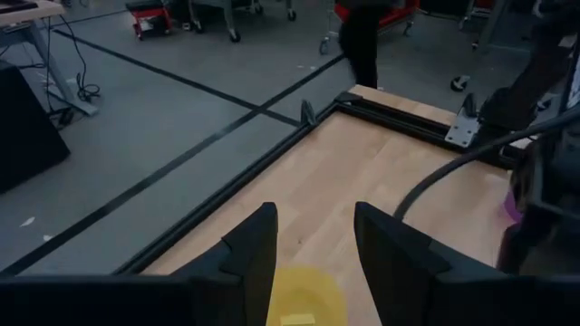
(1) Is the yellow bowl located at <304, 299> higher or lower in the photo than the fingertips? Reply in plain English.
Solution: The yellow bowl located at <304, 299> is lower in the photo.
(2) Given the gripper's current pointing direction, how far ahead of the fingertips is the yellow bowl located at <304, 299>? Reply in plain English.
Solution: 228 mm in the pointing direction.
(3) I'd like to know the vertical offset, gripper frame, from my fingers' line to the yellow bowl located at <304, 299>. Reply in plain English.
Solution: 264 mm down.
